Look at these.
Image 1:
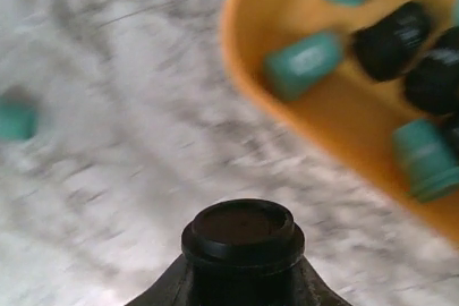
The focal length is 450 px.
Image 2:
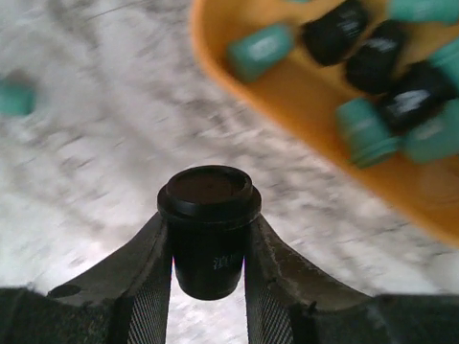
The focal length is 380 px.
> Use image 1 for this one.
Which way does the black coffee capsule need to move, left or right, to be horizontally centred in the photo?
left
